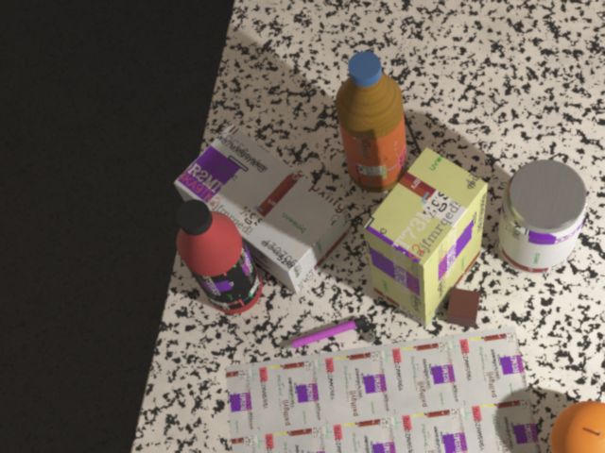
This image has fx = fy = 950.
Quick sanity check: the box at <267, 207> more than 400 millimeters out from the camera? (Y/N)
Y
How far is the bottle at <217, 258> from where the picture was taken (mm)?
about 877 millimeters
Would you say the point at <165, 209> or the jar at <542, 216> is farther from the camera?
the point at <165, 209>
